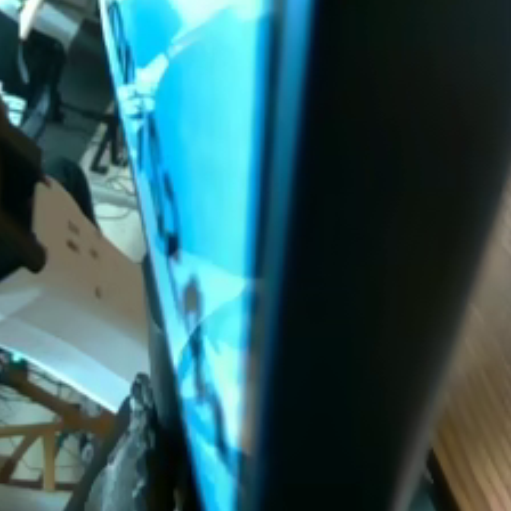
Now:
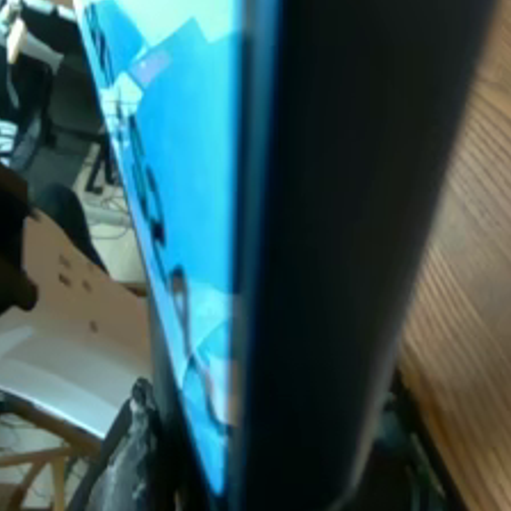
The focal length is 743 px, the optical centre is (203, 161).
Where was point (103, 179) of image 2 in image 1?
[109, 159]
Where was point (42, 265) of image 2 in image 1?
[51, 230]
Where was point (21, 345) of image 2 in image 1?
[28, 306]
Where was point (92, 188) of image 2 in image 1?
[97, 167]
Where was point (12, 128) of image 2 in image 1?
[21, 104]
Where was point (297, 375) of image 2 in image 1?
on the gripper
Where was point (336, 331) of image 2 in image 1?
on the gripper
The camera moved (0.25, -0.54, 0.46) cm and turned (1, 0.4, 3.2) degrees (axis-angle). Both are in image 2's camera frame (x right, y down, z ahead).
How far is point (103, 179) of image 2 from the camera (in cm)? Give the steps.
Same point in image 1: (109, 159)
Lens distortion: small
With the camera's turn undone = (109, 159) rotated by (-1, -0.4, -3.2) degrees = (104, 177)
Shift in y = 177 - 179 = -2 px, too small to triangulate
Estimated depth ~ 352.0 cm
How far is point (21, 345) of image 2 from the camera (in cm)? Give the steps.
Same point in image 1: (28, 306)
Lens distortion: small
With the camera's turn undone = (28, 306) rotated by (-1, -0.4, -3.2) degrees = (31, 330)
Shift in y = 330 - 345 = -15 px
Pixels from centre = 330 - 161 = 169 px
Depth = (focal length * move down - pixels from centre * move ahead) / shift = (743 * (-0.54) - 169 * 0.46) / (-15) = (-401.22 - 77.74) / (-15) = -478.96 / (-15) = 31.9 cm
